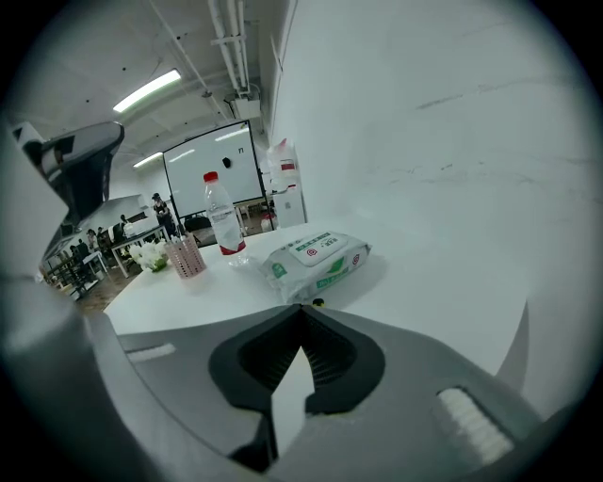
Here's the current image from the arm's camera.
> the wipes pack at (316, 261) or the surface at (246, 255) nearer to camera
The wipes pack at (316, 261).
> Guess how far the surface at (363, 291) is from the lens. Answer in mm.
201 millimeters.
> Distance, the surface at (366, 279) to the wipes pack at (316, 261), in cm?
9.5 centimeters.
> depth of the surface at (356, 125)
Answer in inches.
15.4 inches.
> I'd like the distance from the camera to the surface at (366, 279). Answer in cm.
22.4 centimeters.
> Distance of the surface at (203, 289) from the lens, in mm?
256 millimeters.
